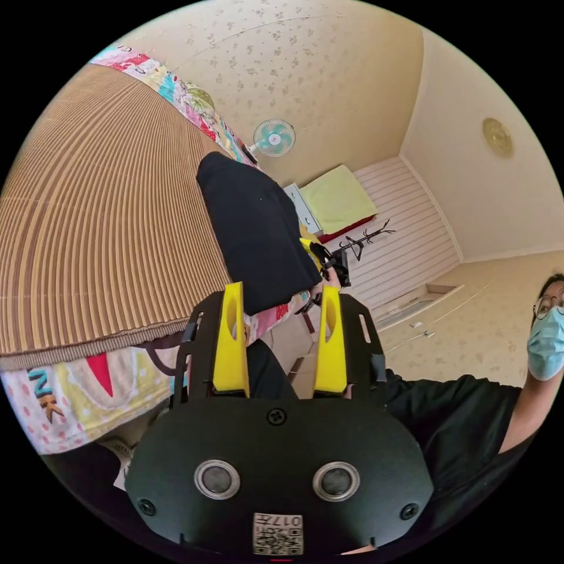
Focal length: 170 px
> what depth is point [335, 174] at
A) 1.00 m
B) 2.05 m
B
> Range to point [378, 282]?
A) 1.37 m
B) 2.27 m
B
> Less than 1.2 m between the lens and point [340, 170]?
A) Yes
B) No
B
